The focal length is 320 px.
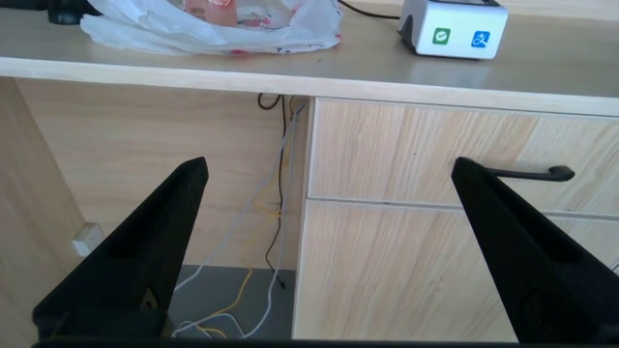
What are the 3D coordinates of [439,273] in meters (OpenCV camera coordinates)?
(0.198, 0.137, 0.469)

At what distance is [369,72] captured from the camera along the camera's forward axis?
32.8cm

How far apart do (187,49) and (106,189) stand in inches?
37.85

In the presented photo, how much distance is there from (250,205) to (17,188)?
0.66 metres

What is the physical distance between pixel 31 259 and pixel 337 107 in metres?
1.13

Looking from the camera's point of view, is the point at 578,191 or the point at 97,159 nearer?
the point at 578,191

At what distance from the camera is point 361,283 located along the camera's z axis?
495 millimetres

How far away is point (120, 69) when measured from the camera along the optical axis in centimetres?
31.4

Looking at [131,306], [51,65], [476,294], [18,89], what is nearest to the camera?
[131,306]

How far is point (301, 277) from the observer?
0.50m

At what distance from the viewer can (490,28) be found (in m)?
0.36

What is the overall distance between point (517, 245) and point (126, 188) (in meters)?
1.20

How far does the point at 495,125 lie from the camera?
1.071 ft

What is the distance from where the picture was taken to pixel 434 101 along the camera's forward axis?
314 mm

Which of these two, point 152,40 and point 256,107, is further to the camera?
point 256,107

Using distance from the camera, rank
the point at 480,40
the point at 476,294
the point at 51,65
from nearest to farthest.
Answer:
the point at 51,65
the point at 480,40
the point at 476,294

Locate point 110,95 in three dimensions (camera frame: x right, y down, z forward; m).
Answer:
(-0.555, -0.245, 0.873)

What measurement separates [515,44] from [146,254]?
1.696 feet

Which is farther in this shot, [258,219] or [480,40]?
[258,219]

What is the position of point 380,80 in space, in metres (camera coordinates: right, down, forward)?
(0.073, -0.101, 0.312)

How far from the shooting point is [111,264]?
0.246ft

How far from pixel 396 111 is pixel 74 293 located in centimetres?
31.0

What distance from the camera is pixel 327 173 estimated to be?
373 mm
